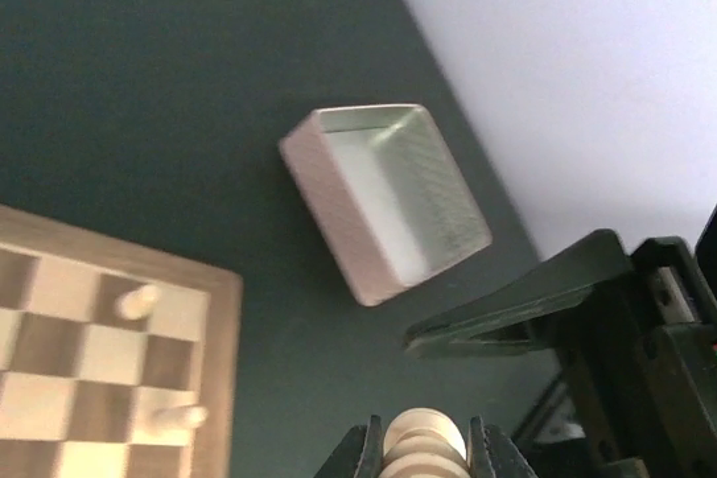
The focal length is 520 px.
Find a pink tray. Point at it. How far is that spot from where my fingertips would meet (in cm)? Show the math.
Where the fingertips would meet: at (427, 451), depth: about 9.6 cm
Pink tray: at (330, 217), depth: about 45.1 cm
Forward = object depth - fingertip depth = 45.1 - 9.6 = 35.5 cm
Right of the fingertips: about -8.2 cm
Down from the fingertips: about -8.1 cm
Total distance = sqrt(forward^2 + right^2 + down^2) = sqrt(35.5^2 + (-8.2)^2 + (-8.1)^2) = 37.3 cm
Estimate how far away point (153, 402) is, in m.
0.286
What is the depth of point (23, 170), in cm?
30.1
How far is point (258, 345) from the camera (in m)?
0.373
